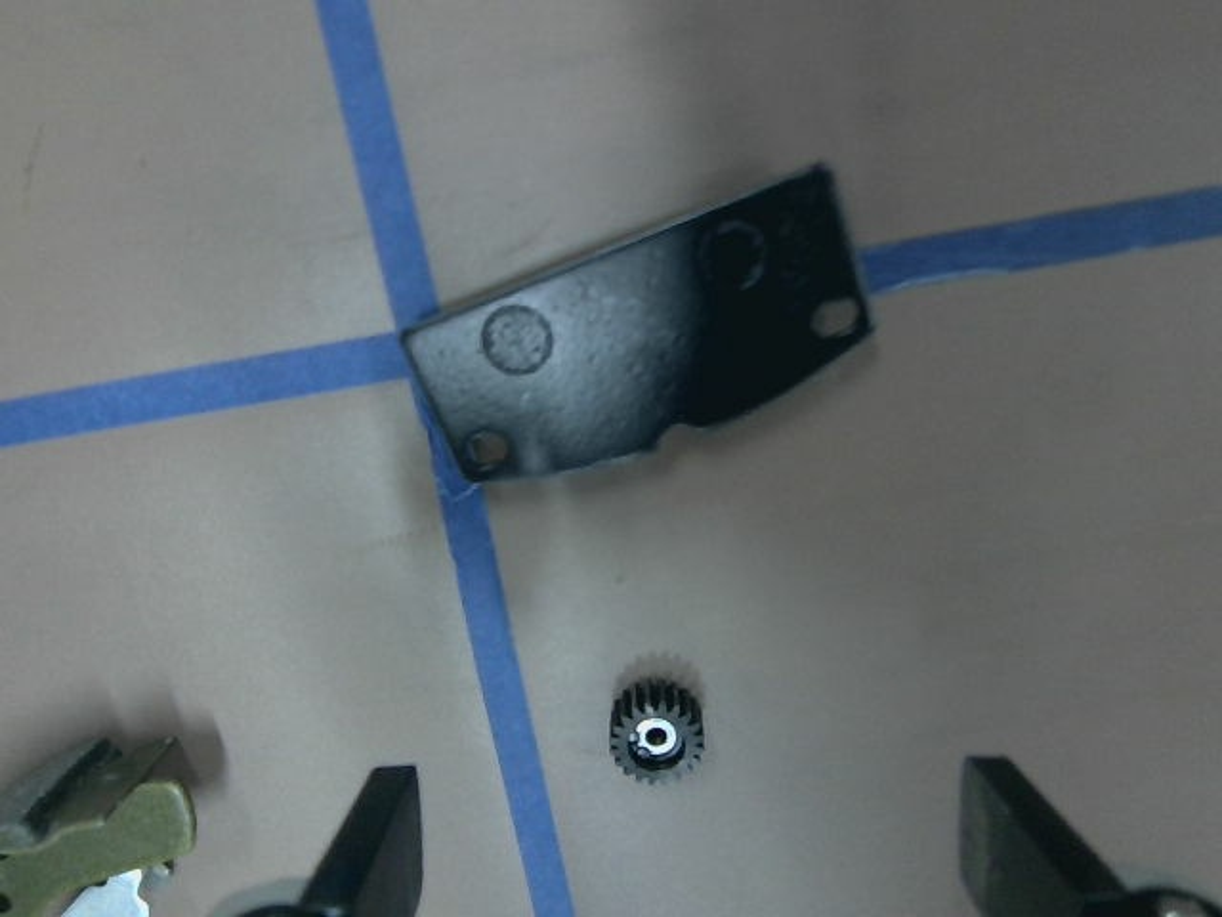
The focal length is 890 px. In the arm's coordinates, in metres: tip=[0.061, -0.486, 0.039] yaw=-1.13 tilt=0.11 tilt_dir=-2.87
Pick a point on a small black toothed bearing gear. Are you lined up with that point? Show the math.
Small black toothed bearing gear: at (655, 715)
Spot straight below the gripper: (674, 662)
Offset right in the image ≈ -0.005 m
Offset up in the image ≈ -0.010 m
Image right, in the arm's axes = (cos(yaw), sin(yaw)) = (cos(-1.13), sin(-1.13)) = (0.427, -0.904)
Image up, in the arm's axes = (-sin(yaw), cos(yaw)) = (0.904, 0.427)
Move = offset right · image right + offset up · image up = -0.005 · (0.427, -0.904) + (-0.010) · (0.904, 0.427) = (-0.011, 0.000) m
New position = tip + move = (0.061, -0.486) + (-0.011, 0.000) = (0.050, -0.486) m
Distance to move = √((-0.011)² + 0.000²) = 0.011 m
Lined up (within 0.02 m)? 0.011 < 0.02, so yes
